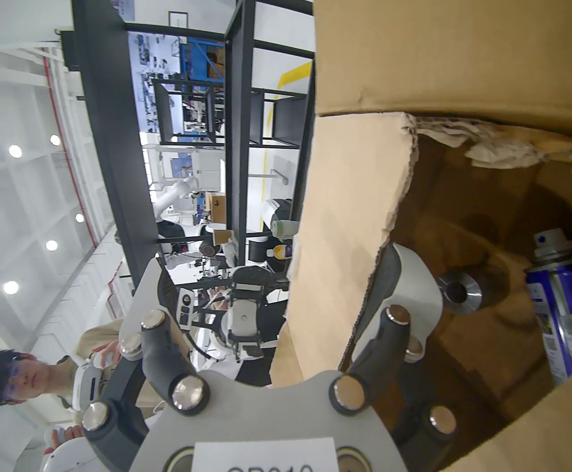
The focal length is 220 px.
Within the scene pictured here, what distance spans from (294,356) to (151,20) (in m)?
3.17

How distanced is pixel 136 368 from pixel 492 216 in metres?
0.27

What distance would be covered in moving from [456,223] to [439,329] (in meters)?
0.12

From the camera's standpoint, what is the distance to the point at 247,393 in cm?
5.7

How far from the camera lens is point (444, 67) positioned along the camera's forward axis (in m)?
0.07

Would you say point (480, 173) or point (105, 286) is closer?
point (480, 173)

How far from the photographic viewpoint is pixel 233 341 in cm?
29.9

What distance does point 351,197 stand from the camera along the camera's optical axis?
0.436 ft

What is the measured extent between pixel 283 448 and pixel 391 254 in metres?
0.07

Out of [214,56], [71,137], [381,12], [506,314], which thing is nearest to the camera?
[381,12]

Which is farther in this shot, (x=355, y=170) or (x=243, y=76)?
(x=243, y=76)

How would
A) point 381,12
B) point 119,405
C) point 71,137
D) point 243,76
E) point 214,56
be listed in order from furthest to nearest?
point 71,137 → point 214,56 → point 243,76 → point 381,12 → point 119,405

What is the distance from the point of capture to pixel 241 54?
0.47 meters

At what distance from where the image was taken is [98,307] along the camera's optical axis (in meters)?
3.46

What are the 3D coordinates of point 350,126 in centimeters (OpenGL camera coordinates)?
(4.1, 6.5, -12.9)

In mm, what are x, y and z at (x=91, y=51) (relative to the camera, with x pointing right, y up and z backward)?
(-377, 361, -382)

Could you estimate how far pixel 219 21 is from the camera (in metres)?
2.14

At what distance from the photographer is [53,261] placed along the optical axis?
3323 millimetres

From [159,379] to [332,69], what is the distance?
17.7 cm

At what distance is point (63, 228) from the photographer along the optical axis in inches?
138.64

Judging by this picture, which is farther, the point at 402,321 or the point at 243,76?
the point at 243,76

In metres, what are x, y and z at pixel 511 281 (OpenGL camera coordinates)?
(0.194, -0.040, -0.172)

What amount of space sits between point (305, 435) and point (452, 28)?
130 mm
